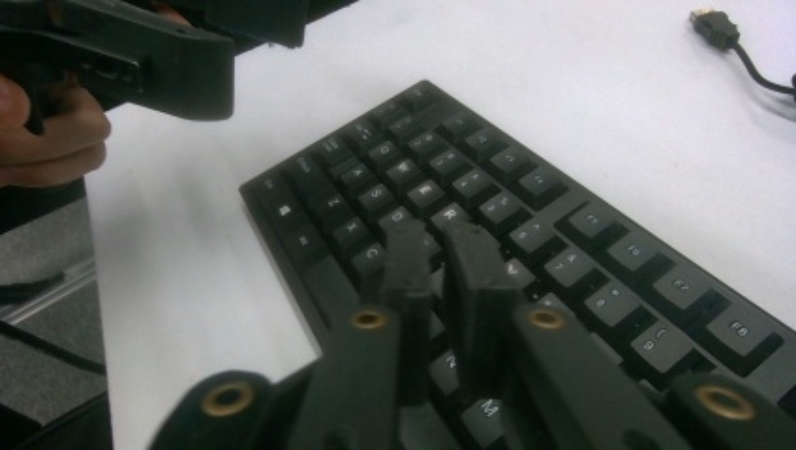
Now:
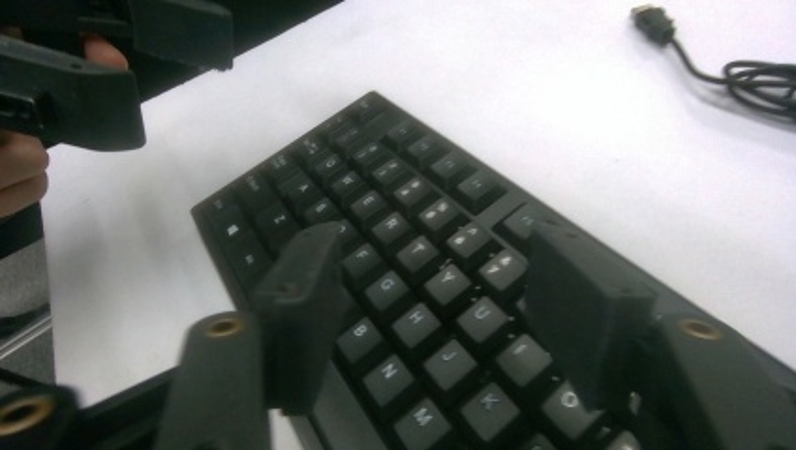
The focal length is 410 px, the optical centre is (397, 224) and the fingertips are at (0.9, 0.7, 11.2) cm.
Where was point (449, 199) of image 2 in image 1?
[509, 193]
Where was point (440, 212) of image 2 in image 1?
[501, 206]
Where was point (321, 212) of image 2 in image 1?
[377, 198]
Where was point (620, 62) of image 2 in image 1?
[678, 66]
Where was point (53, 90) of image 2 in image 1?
[155, 55]
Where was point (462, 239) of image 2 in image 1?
[525, 233]
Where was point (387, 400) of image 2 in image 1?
[452, 388]
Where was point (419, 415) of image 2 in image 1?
[486, 406]
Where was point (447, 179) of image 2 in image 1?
[507, 173]
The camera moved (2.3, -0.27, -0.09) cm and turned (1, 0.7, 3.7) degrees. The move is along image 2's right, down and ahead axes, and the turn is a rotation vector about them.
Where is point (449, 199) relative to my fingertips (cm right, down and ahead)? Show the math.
Same point in image 1: (509, 193)
Lens distortion: small
Corrected for the turn = (509, 193) rotated by (-1, -0.7, -3.7) degrees = (502, 193)
Disparity in x = 502 - 449 = 53 px
Pixels from centre = 502 - 397 = 105 px
Depth = (focal length · move right - pixels from centre · move ahead) / disparity = (410 · 2.3 - 105 · (-0.09)) / 53 = (943 - (-9.45)) / 53 = 952.45 / 53 = 18.0 cm
Right of the camera = (x - centre x) · depth / focal length = (449 - 397) · 18.0 / 410 = 2.3 cm
Down from the camera = (y - centre y) · depth / focal length = (199 - 224) · 18.0 / 410 = -1.1 cm
Offset = (right, down, depth) - fingertips = (2.3, -1.1, 18.0) - (0.9, 0.7, 11.2) = (1.4, -1.8, 6.8) cm
Would closing now pinch that exact spot? no
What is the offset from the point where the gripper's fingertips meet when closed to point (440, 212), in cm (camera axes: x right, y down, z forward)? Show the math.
Same point in image 1: (501, 206)
Lens distortion: small
Corrected for the turn = (501, 206) rotated by (-1, -0.7, -3.7) degrees = (494, 207)
Disparity in x = 494 - 440 = 54 px
Pixels from centre = 494 - 397 = 97 px
Depth = (focal length · move right - pixels from centre · move ahead) / disparity = (410 · 2.3 - 97 · (-0.09)) / 54 = (943 - (-8.73)) / 54 = 951.73 / 54 = 17.6 cm
Right of the camera = (x - centre x) · depth / focal length = (440 - 397) · 17.6 / 410 = 1.8 cm
Down from the camera = (y - centre y) · depth / focal length = (212 - 224) · 17.6 / 410 = -0.5 cm
Offset = (right, down, depth) - fingertips = (1.8, -0.5, 17.6) - (0.9, 0.7, 11.2) = (0.9, -1.2, 6.4) cm
Would closing now pinch that exact spot? no
